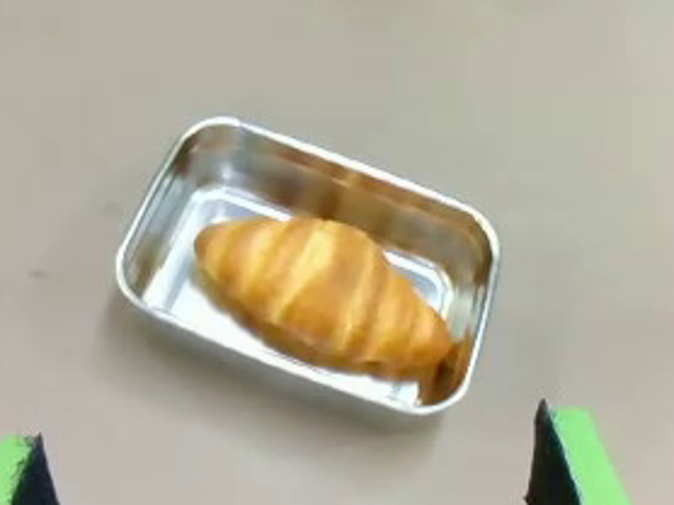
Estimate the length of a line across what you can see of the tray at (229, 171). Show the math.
Physical size ~ 19.3 cm
Edges: (143, 204), (484, 332)
Size in pixels = sqrt((484 - 143)**2 + (332 - 204)**2) = 364 px
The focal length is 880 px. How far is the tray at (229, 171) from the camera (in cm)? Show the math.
Distance from the camera = focal length * physical size / size in pixels = 880 * 19.3 / 364 = 46.7 cm
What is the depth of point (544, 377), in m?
0.485
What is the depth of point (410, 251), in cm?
50.3
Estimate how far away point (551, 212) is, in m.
0.551
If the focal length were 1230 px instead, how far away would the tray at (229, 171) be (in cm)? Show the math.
Distance from the camera = focal length * physical size / size in pixels = 1230 * 19.3 / 364 = 65.2 cm
